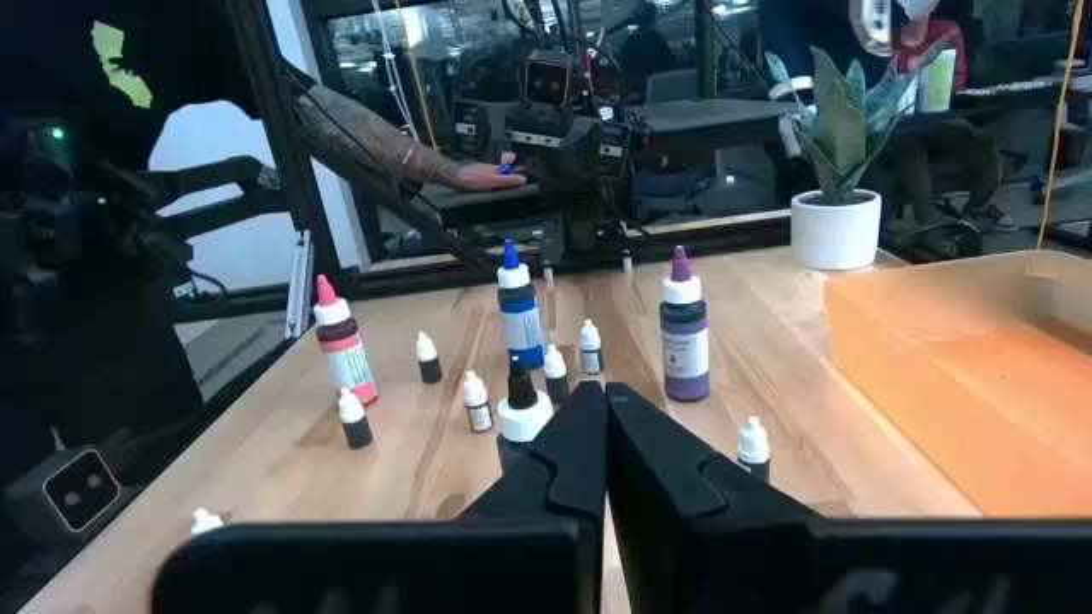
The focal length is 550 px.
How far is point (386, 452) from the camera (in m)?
0.405
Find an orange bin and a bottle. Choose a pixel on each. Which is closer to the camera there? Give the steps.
Orange bin: at (961, 335), depth ≈ 44.7 cm
Bottle: at (685, 324), depth ≈ 40.5 cm
Comparison: 40.5 < 44.7
Closer: bottle
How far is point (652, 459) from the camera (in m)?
0.072
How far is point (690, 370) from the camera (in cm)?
42.0
